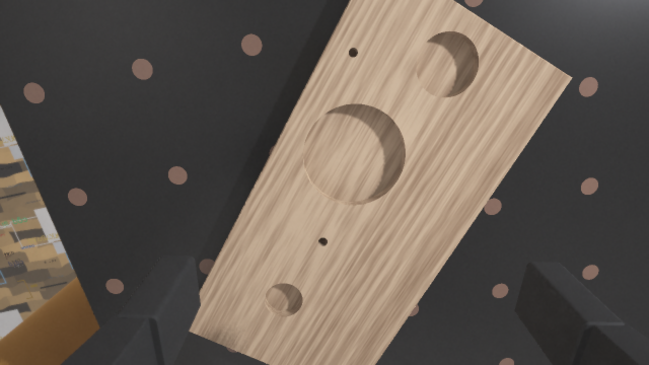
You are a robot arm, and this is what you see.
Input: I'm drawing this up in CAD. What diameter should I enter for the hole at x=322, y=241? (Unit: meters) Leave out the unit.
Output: 0.005
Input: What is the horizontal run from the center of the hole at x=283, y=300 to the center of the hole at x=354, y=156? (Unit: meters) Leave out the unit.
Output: 0.085
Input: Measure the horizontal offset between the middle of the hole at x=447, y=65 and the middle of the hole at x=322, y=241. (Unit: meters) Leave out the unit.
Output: 0.103
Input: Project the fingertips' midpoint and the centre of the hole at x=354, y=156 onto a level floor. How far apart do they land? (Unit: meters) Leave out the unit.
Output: 0.028
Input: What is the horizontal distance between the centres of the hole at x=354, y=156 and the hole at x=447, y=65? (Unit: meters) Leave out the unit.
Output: 0.059
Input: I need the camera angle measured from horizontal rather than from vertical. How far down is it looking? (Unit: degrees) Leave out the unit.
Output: 75
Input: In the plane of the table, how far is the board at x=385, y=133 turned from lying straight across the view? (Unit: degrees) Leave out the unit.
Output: 61
